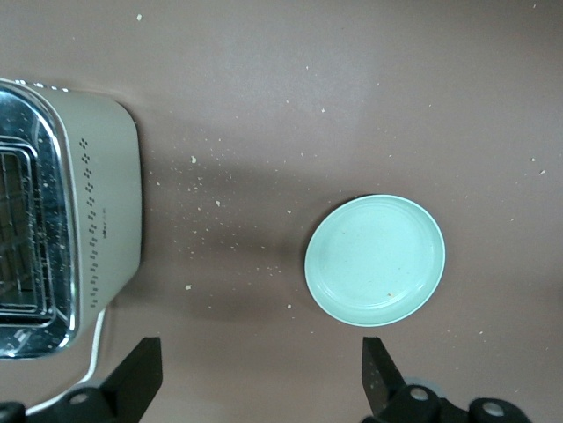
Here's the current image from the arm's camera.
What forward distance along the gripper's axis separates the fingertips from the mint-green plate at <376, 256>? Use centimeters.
roughly 33.0 cm

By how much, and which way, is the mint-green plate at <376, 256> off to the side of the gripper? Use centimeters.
right by 14.3 cm

